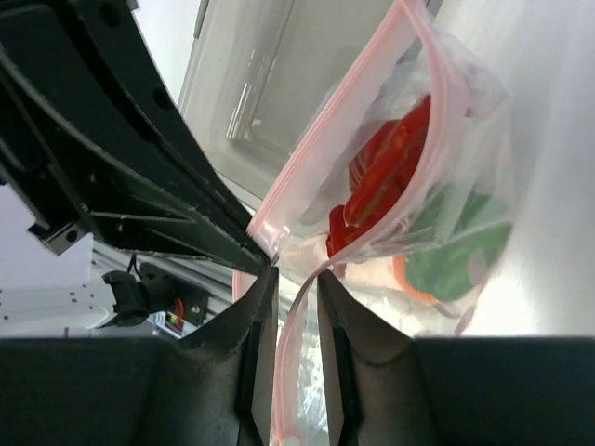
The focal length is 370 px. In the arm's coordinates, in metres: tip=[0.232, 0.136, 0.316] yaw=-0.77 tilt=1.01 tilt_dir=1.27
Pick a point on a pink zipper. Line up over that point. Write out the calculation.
Pink zipper: at (302, 158)
Going straight down, the gripper lands at: (464, 240)
Gap right in the picture ≈ 0.002 m
Gap up in the picture ≈ 0.048 m
Picture right, in the arm's axes = (cos(yaw), sin(yaw)) = (cos(-0.77), sin(-0.77)) = (0.718, -0.696)
Picture up, in the arm's axes = (-sin(yaw), cos(yaw)) = (0.696, 0.718)
Move = gap right × picture right + gap up × picture up = 0.002 × (0.718, -0.696) + 0.048 × (0.696, 0.718) = (0.035, 0.033) m
New position = tip + move = (0.232, 0.136) + (0.035, 0.033) = (0.267, 0.169) m
Length of the move = √(0.035² + 0.033²) = 0.048 m
Lined up before moving (within 0.02 m)? 0.048 ≥ 0.02, so no
